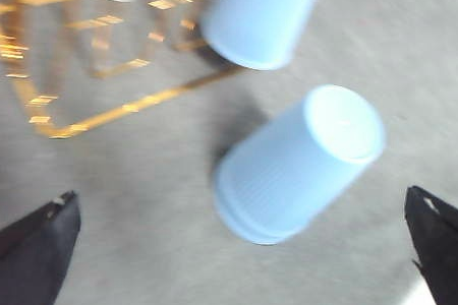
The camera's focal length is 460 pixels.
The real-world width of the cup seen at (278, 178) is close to 68mm.
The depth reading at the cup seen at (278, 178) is 307mm.
